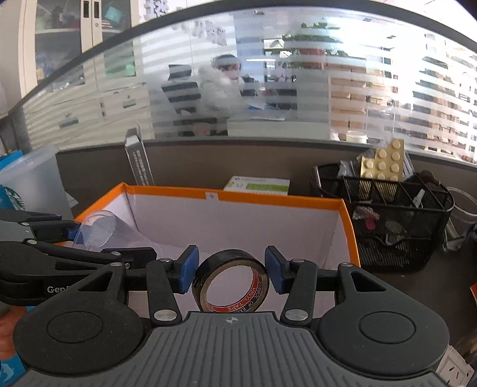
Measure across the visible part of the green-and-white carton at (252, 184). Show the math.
True span ≈ 9.3 cm
Edges: (226, 183), (289, 187)
Apparent span = √((289 - 226)² + (187 - 183)²) = 63 px
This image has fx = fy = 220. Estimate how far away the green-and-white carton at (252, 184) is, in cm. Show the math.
Depth = focal length × true span / apparent span = 220 × 9.3 / 63 = 32.5 cm
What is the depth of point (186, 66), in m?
0.291
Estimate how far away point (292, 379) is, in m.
0.034
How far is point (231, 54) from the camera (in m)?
0.264
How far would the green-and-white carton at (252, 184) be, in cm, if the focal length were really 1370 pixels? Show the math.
Depth = focal length × true span / apparent span = 1370 × 9.3 / 63 = 202.2 cm
